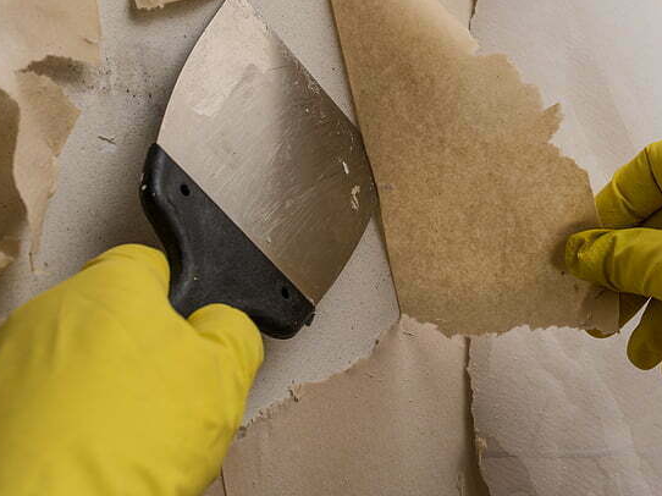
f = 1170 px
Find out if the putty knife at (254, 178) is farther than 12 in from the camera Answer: yes
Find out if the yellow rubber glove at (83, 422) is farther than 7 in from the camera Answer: yes
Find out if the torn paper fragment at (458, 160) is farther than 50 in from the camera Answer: no
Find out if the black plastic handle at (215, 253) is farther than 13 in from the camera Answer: yes
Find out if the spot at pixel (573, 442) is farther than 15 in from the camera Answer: yes
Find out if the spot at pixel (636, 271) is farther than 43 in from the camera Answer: no
